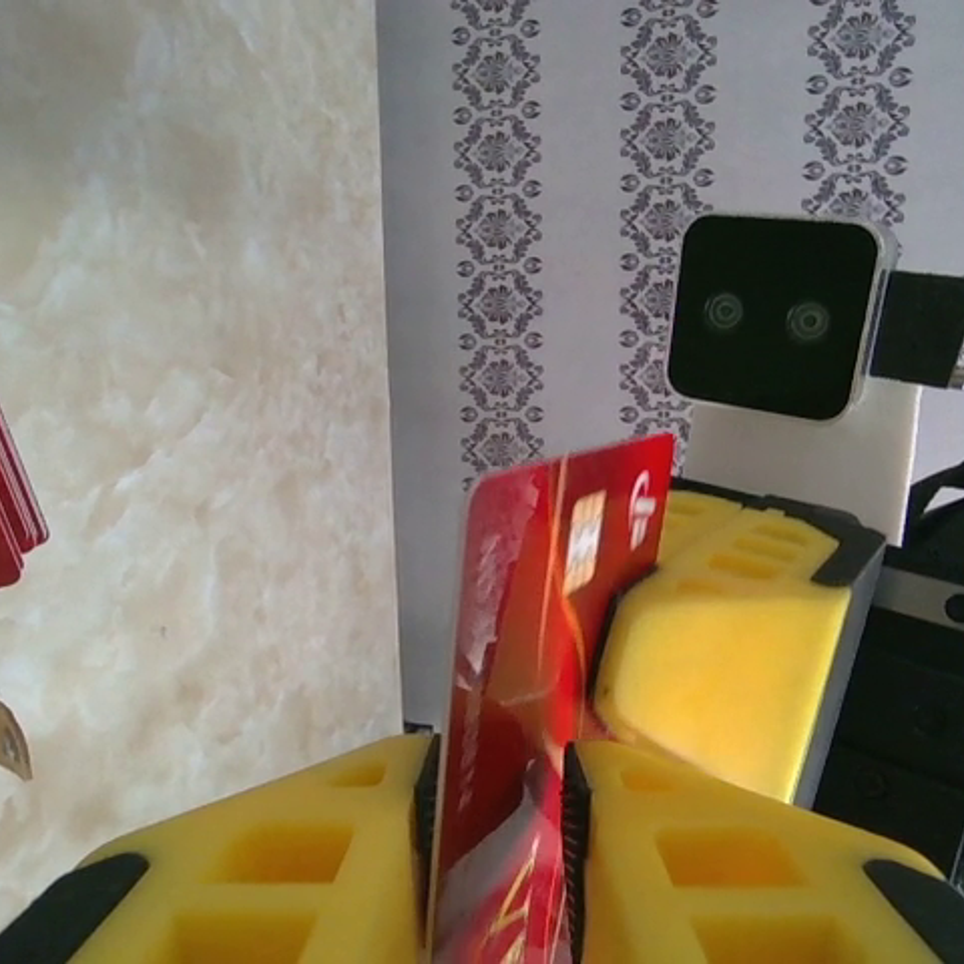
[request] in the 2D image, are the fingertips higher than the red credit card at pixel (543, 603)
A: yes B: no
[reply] B: no
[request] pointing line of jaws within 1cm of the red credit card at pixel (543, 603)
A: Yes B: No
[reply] B: No
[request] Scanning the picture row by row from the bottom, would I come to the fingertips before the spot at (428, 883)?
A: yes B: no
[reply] B: no
